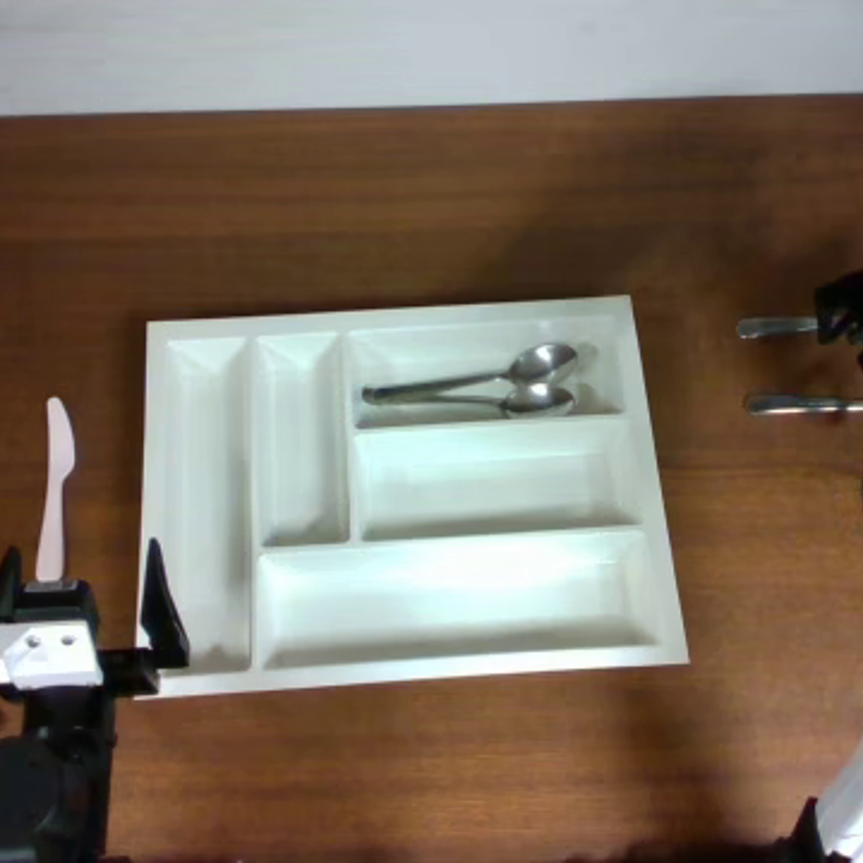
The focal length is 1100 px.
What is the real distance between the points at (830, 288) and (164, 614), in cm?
59.4
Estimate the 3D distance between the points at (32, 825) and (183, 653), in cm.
17.4
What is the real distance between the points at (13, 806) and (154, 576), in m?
0.184
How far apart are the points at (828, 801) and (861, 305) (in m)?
0.388
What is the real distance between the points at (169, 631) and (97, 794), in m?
0.108
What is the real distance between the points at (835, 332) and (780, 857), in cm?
45.6
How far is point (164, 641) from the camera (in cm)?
72.1
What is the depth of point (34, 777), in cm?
59.6
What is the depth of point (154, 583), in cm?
72.9
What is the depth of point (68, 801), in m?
0.608
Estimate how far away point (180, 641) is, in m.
0.734
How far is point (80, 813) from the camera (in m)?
0.630
